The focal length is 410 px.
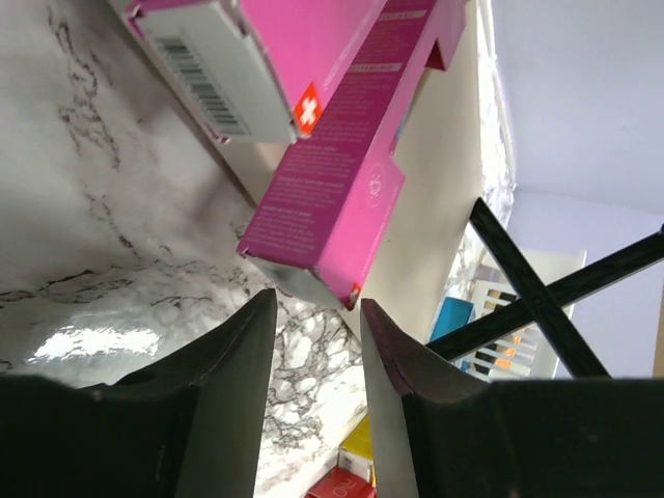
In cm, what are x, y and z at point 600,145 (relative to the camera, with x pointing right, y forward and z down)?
(44.9, 68.1, -18.3)

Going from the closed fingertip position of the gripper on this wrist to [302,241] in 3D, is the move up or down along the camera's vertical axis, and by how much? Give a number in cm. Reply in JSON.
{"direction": "up", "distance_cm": 2.3}

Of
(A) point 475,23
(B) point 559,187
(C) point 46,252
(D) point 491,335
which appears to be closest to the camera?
(C) point 46,252

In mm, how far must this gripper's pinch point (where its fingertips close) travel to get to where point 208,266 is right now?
52

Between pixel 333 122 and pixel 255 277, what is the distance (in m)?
0.089

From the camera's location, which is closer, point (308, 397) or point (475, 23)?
point (308, 397)

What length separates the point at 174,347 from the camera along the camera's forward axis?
0.164 metres

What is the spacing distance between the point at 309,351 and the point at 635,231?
0.954 meters

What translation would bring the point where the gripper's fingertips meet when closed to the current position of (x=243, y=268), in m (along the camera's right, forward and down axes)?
(-0.036, 0.039, -0.012)

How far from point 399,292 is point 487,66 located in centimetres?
33.8

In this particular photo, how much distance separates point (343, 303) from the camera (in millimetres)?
134

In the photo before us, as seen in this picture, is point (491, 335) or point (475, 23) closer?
point (475, 23)

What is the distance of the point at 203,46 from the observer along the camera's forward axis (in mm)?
83

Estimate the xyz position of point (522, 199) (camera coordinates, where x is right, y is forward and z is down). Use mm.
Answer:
(477, 1027, -138)

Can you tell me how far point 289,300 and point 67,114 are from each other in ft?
0.471

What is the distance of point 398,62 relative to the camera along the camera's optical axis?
0.476ft

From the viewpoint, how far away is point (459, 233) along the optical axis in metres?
0.431

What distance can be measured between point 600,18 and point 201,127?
1.567 ft

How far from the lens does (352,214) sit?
129 mm

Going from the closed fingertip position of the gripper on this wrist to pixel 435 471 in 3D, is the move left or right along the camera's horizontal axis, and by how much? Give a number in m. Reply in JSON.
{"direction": "right", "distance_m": 0.019}

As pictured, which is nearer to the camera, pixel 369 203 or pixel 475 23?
pixel 369 203

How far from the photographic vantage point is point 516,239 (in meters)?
1.015

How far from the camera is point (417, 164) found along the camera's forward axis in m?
0.276

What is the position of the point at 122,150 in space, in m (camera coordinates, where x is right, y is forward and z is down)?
(-0.066, 0.126, -0.032)

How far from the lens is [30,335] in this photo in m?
0.116

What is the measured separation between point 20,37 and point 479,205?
43.8 centimetres

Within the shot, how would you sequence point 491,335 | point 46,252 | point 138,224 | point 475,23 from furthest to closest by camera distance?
point 491,335 > point 475,23 > point 138,224 > point 46,252
